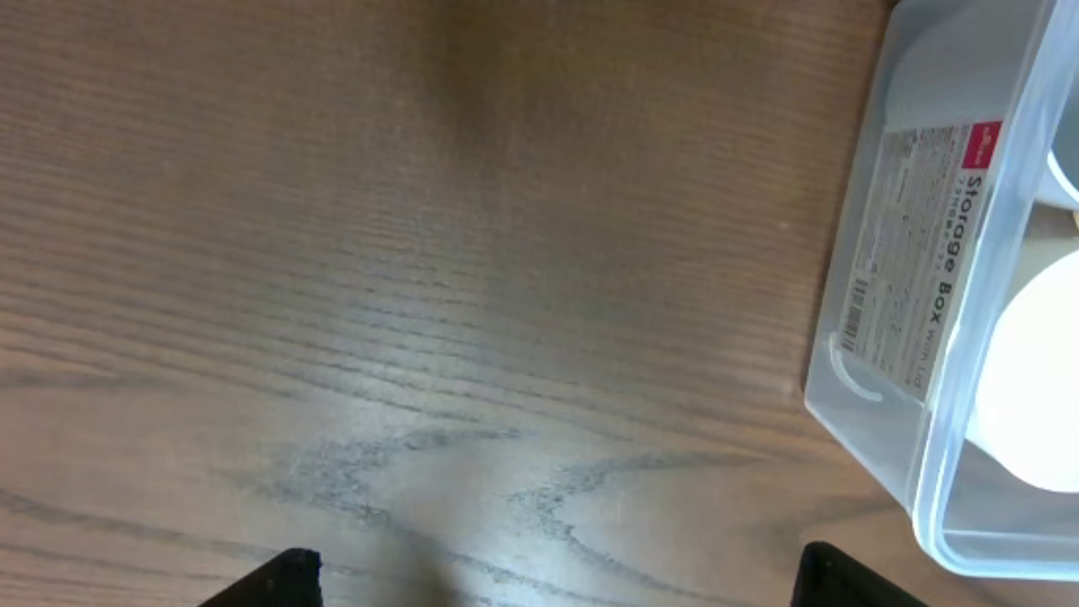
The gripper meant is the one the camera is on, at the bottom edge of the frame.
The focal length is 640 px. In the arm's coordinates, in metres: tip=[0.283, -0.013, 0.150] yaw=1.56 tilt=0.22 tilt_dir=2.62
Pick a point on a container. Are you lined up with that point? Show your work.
Container: pixel (982, 57)
Where the gripper would land: (499, 331)
Error right in the picture ~ 0.133 m
Error up in the picture ~ 0.092 m
Picture right, in the arm's axes = (cos(yaw), sin(yaw)) = (cos(1.56), sin(1.56)) = (0.011, 1.000)
Picture up, in the arm's axes = (-sin(yaw), cos(yaw)) = (-1.000, 0.011)
Move = error right * picture right + error up * picture up = 0.133 * (0.011, 1.000) + 0.092 * (-1.000, 0.011) = (-0.091, 0.134) m
New position = tip + move = (0.283, -0.013) + (-0.091, 0.134) = (0.192, 0.121) m
Distance to move = sqrt((-0.091)**2 + 0.134**2) = 0.162 m
Lined up (within 0.02 m)? 0.162 >= 0.02, so no
